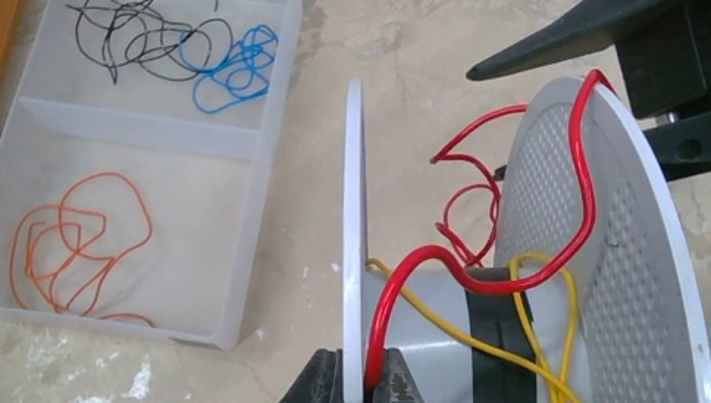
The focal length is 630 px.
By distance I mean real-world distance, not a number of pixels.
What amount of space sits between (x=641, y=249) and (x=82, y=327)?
40.0 cm

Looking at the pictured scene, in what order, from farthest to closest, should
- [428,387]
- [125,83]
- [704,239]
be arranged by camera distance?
[125,83] > [704,239] > [428,387]

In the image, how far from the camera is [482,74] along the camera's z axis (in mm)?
284

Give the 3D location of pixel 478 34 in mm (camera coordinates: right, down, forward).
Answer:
(103, -138, 533)

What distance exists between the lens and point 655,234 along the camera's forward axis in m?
0.12

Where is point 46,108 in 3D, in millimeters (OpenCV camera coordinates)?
(-213, -63, 456)

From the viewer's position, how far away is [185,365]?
0.44 metres

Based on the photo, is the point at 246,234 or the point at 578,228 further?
the point at 246,234

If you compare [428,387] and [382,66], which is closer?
[428,387]

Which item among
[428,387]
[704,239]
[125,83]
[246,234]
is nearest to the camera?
[428,387]

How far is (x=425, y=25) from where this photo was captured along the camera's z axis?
53.6 centimetres

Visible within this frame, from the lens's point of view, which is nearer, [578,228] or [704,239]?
[578,228]

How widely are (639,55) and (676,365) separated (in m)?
0.19

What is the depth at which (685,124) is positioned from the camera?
23.4 centimetres

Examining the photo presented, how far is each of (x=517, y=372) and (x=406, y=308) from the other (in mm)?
34

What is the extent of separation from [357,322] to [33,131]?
1.414ft

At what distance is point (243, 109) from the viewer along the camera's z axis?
19.77 inches

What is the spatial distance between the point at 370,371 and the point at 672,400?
6.0 centimetres

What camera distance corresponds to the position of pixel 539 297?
17.4 cm

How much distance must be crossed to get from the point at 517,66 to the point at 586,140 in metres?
0.12

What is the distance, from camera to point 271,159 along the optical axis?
0.48 meters

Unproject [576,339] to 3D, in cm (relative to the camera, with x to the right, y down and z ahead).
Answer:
(5.9, 3.7, 16.3)

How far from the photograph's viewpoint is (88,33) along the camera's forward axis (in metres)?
0.50
